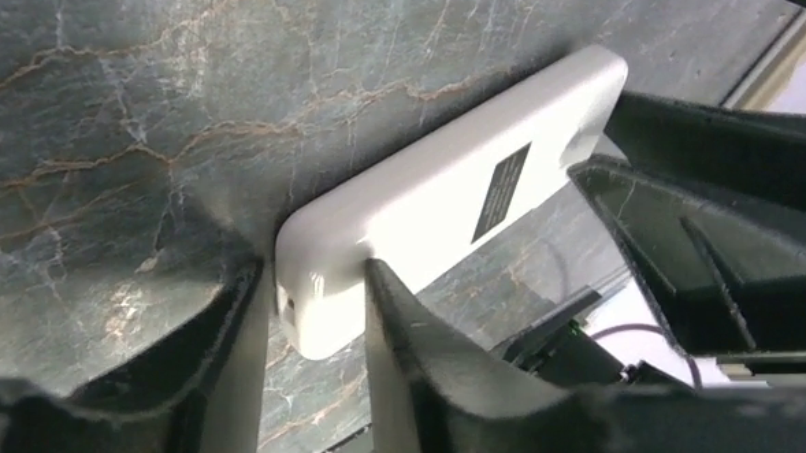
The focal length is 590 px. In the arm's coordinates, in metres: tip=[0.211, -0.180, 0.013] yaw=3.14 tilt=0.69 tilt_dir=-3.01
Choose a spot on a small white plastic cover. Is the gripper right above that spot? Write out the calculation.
Small white plastic cover: pixel (411, 212)
Spot straight below the gripper: (313, 271)
Gap right in the picture: about 0.025 m
Gap up in the picture: about 0.011 m
Picture right, in the arm's axes = (cos(yaw), sin(yaw)) = (cos(3.14), sin(3.14)) = (-1.000, 0.002)
Picture up, in the arm's axes = (-sin(yaw), cos(yaw)) = (-0.002, -1.000)
Move = gap right * picture right + gap up * picture up = 0.025 * (-1.000, 0.002) + 0.011 * (-0.002, -1.000) = (-0.025, -0.011) m
New position = tip + move = (0.211, -0.180) + (-0.025, -0.011) = (0.186, -0.191) m
Distance to move = sqrt((-0.025)^2 + (-0.011)^2) = 0.027 m
Lined up (within 0.02 m)? 0.027 >= 0.02, so no
